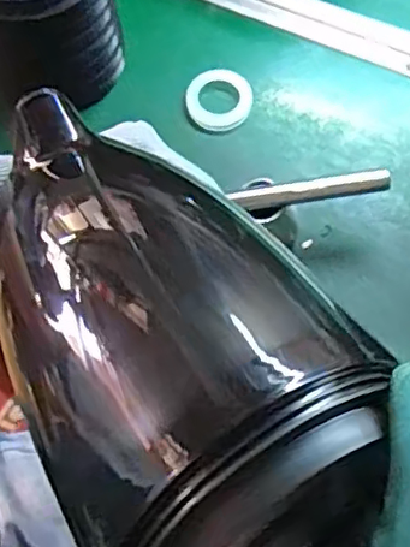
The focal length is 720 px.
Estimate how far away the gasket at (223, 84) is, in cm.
64.2
